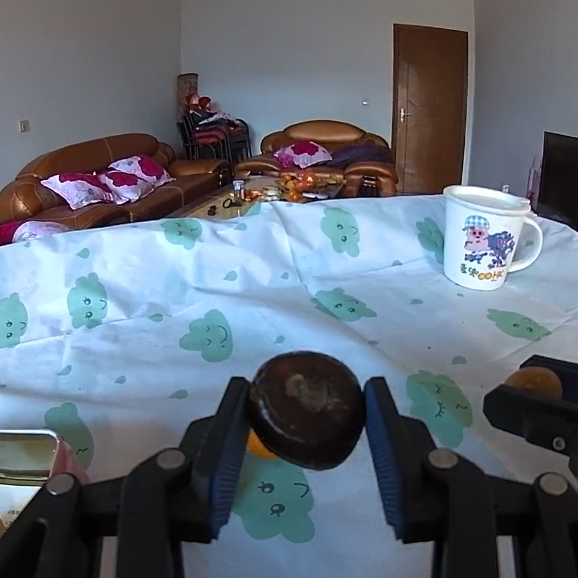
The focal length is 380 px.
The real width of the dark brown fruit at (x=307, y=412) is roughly 3.5 centimetres.
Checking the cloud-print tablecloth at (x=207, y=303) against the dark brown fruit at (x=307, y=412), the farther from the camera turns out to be the cloud-print tablecloth.
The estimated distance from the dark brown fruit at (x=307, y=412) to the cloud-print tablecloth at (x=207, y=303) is 25.1 centimetres.
